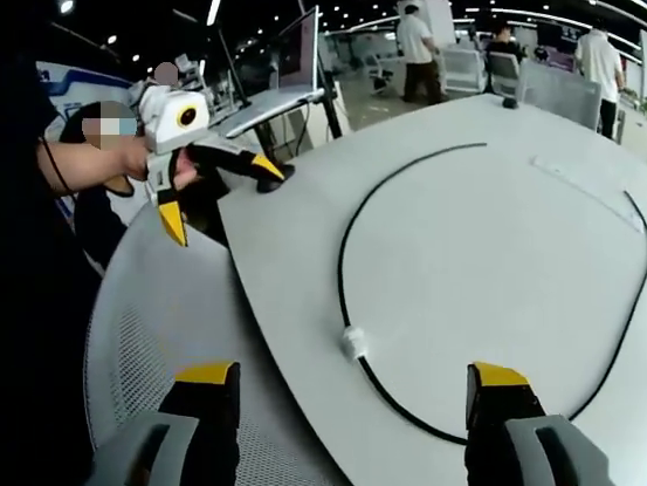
Prompt: What's the camera's distance to the spot at pixel (293, 149)? Answer in inches. Answer in a sentence.
Response: It's roughly 96.4 in from the lens.

Prompt: how far apart the spot at pixel (293, 149) and the spot at pixel (458, 384)
Answer in inches. Tell me briefly.
Response: About 101.2 in.

Prompt: Now find how far the spot at pixel (393, 211) is from the spot at pixel (281, 207). Answer in inches. Tell me briefly.
Response: About 8.1 in.

Prompt: Give the depth of the spot at pixel (458, 384) relative to the camera. Answer in inches. Answer in a sentence.
Response: Its depth is about 6.6 in.

